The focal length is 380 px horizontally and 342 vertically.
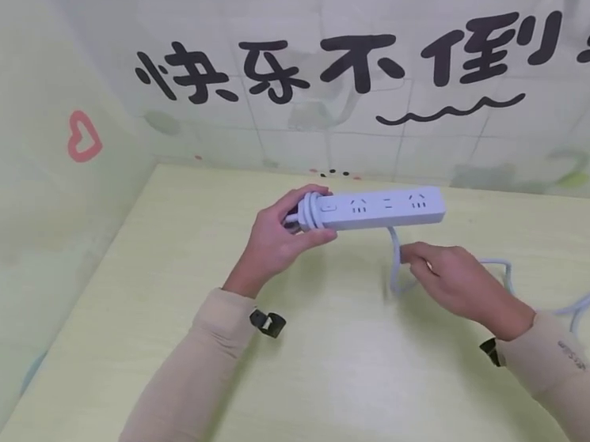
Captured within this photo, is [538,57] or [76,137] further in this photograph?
[76,137]

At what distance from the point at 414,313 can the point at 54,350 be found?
21.22 inches

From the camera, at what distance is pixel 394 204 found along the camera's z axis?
44.9 cm

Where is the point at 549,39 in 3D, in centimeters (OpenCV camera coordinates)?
(30.4, -23.8, 42.1)

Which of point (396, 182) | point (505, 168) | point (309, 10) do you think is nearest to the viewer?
point (309, 10)

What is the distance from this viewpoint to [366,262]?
62.3 centimetres

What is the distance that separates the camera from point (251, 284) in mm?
454

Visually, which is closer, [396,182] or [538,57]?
[538,57]

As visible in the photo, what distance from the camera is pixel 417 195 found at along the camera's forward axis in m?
0.454

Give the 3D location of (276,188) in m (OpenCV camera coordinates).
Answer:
(-0.036, -0.070, 0.725)

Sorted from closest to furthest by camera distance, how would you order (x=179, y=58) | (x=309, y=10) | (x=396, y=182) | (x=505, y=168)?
(x=309, y=10)
(x=179, y=58)
(x=505, y=168)
(x=396, y=182)

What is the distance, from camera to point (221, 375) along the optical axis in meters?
0.440

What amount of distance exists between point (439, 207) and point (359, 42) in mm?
245

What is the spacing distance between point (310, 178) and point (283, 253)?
328 millimetres

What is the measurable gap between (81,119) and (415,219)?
0.491 m

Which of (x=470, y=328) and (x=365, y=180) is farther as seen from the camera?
(x=365, y=180)

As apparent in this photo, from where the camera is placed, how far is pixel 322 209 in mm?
461

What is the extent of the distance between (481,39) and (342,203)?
27.1cm

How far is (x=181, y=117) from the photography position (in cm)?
64.4

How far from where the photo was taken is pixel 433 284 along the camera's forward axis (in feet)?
1.415

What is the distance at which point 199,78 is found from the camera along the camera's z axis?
1.785 feet

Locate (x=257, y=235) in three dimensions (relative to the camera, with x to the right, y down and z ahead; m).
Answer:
(-0.044, 0.019, 0.451)

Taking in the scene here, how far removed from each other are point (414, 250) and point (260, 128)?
0.340 meters
